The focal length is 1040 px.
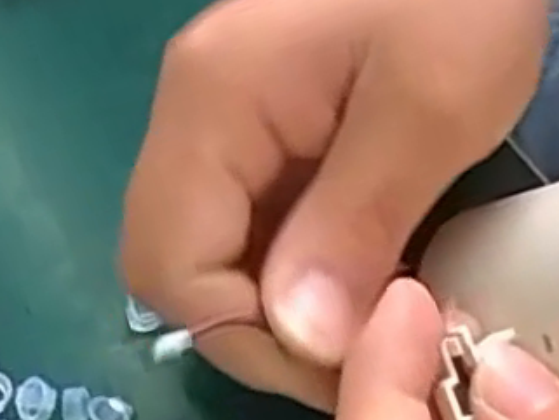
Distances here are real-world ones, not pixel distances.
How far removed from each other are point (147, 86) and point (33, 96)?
0.032 m

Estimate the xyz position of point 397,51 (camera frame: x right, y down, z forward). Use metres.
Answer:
(0.020, -0.028, 0.184)

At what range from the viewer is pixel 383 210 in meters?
0.185

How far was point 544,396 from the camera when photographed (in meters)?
0.178

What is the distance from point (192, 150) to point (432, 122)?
0.139ft

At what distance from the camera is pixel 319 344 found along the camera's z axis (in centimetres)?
17.5

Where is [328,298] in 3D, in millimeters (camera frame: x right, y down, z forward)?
(8, 15, 178)

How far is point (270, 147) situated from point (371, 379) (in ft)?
0.151

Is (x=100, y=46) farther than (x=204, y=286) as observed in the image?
Yes

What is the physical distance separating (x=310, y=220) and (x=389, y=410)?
38 millimetres

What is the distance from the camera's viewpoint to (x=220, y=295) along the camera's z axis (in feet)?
0.604

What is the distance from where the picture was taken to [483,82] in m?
0.193

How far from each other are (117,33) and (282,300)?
139 millimetres

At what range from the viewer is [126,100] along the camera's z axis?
11.23 inches

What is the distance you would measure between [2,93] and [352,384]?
0.156 m

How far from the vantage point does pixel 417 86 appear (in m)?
0.184

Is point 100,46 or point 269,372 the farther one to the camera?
point 100,46

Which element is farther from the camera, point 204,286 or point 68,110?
point 68,110

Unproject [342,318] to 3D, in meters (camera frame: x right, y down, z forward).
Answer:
(0.011, 0.018, 0.178)

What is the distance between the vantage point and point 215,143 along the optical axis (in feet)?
0.601

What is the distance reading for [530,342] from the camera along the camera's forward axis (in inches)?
7.43
